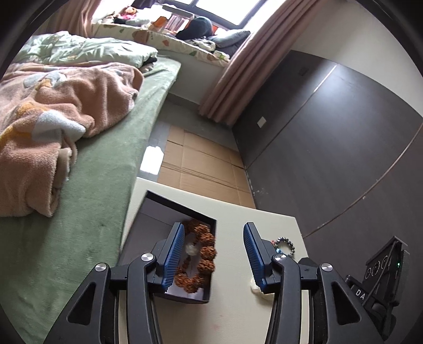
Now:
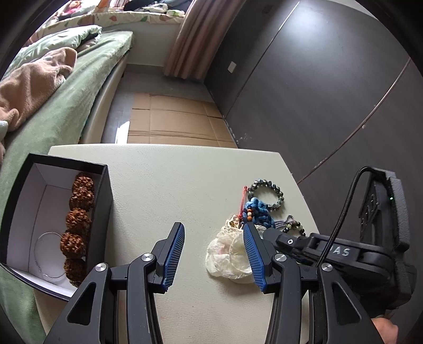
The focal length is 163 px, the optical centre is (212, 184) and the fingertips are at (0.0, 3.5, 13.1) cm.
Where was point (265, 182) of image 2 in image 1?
[285, 239]
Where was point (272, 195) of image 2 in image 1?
[287, 248]
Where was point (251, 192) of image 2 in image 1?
[276, 245]
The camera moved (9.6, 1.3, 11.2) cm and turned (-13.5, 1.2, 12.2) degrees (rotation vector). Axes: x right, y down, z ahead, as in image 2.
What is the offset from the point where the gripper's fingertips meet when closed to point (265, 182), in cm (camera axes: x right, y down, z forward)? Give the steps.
Same point in image 1: (285, 239)
Lens distortion: too large to triangulate
Estimated depth ≈ 26.3 cm
Right of the camera ≈ 8.9 cm
Down from the camera ≈ -0.3 cm
Offset = (right, down, depth) - fingertips = (8.9, -0.3, 26.3) - (0.0, 3.5, 13.1) = (8.9, -3.8, 13.2) cm
Between the fingers? no
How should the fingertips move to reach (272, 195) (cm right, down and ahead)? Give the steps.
Same point in image 1: (287, 248)
Lens distortion: too large to triangulate
Estimated depth ≈ 26.4 cm
Right of the camera ≈ 10.2 cm
Down from the camera ≈ 2.0 cm
Offset = (right, down, depth) - fingertips = (10.2, 2.0, 26.4) - (0.0, 3.5, 13.1) = (10.2, -1.5, 13.3) cm
Between the fingers? no
